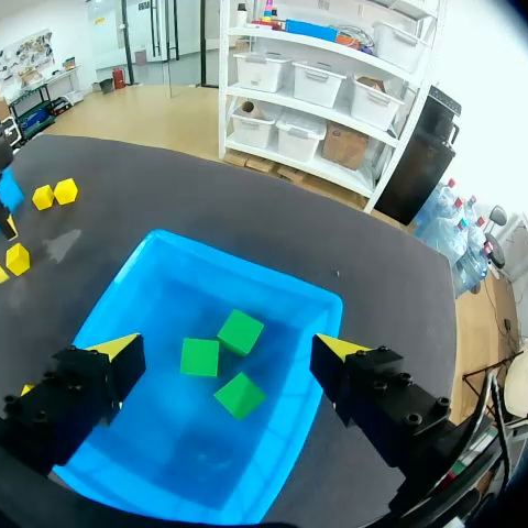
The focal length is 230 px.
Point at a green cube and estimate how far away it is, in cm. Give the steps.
Pixel: (240, 332)
Edges: (224, 324), (255, 342)
Span in the image = sqrt((255 - 224)^2 + (342 - 324)^2) = 36 px
Physical span ≈ 2.9 cm
Distance = focal length * physical span / span in the image = 230 * 2.9 / 36 = 18.5 cm
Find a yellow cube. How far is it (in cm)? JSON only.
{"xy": [66, 189], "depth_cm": 29.7}
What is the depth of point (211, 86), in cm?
264.7
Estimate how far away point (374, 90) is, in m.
0.804
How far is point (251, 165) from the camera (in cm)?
151.8
